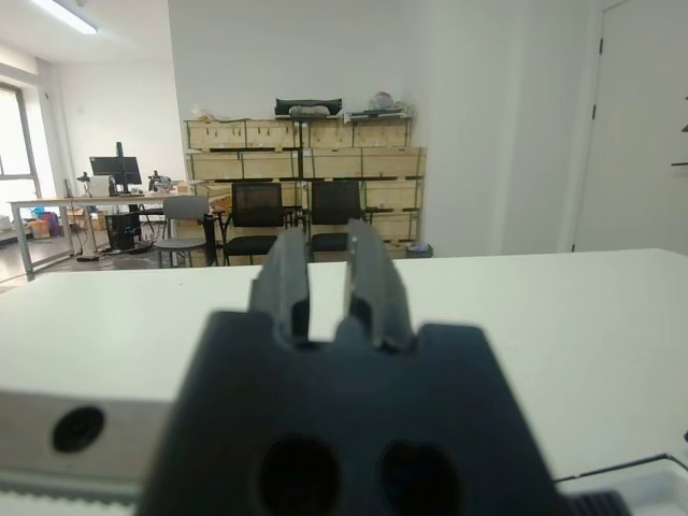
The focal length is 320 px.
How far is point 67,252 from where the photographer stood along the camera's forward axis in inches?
157.45

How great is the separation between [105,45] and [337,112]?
11.301 feet

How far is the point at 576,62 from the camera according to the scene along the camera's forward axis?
2.094 m

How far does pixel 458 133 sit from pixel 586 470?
266.0cm

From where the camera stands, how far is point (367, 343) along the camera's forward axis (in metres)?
0.062

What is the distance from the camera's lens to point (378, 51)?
2837mm

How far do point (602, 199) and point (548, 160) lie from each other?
0.449m

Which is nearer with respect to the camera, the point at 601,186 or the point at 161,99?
the point at 601,186

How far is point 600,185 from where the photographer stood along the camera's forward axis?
6.650 feet

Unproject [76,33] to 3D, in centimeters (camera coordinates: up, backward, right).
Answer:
(272.1, -371.1, -299.3)

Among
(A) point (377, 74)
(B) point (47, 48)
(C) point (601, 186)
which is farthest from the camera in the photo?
(B) point (47, 48)

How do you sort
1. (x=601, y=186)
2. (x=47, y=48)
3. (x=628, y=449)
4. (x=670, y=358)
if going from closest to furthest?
(x=628, y=449)
(x=670, y=358)
(x=601, y=186)
(x=47, y=48)

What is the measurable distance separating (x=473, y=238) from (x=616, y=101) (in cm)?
122.7

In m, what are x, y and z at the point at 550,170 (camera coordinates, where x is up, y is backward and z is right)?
(0.646, -2.289, 1.634)

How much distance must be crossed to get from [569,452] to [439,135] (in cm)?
262.8

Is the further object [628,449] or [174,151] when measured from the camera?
[174,151]

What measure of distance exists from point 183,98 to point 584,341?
345.7cm

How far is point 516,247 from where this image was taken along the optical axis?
2474mm

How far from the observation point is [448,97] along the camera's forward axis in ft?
7.815

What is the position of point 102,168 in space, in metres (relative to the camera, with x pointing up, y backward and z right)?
(0.853, -2.955, -2.081)

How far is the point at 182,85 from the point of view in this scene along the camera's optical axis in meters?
2.915

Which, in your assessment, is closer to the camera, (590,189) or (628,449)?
(628,449)

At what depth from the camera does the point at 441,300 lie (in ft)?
1.536
